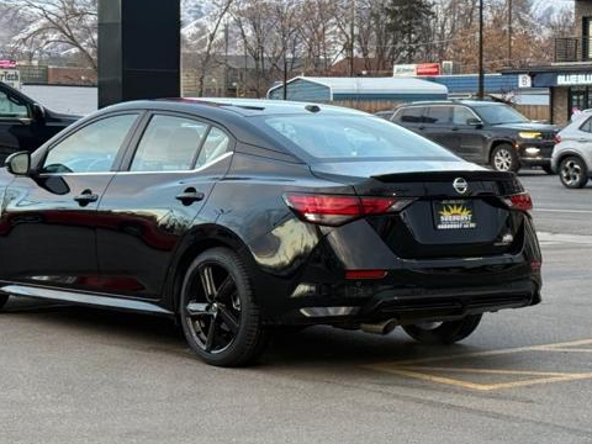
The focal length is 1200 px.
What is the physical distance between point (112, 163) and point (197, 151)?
2.54 feet

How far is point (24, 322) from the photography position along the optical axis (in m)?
8.57

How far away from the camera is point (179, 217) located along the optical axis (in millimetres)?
7128

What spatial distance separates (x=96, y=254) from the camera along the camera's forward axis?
775 cm

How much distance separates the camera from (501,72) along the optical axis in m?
61.7

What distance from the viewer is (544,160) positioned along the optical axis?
2950cm

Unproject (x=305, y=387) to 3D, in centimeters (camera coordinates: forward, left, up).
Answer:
(650, -5, -90)

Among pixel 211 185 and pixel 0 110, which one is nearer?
pixel 211 185

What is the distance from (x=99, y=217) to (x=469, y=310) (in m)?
2.49

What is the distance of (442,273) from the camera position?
6622 millimetres

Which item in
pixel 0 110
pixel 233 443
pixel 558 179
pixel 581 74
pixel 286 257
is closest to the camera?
pixel 233 443

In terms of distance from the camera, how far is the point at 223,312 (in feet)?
22.6

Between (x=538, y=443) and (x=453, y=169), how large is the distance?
1934mm

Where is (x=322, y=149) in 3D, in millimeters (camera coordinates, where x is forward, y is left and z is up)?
(7062, -156, 425)

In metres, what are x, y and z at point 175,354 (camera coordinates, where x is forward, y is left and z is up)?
(7.39, 0.74, -0.82)

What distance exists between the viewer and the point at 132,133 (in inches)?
309

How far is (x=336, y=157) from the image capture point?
22.9 ft

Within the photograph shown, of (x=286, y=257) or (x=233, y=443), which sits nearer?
(x=233, y=443)

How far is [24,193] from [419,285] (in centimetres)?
323

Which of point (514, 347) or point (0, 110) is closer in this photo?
point (514, 347)

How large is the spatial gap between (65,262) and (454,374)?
9.13 feet

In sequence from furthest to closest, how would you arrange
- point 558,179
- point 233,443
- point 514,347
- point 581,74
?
point 581,74 > point 558,179 > point 514,347 > point 233,443

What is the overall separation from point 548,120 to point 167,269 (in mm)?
60631
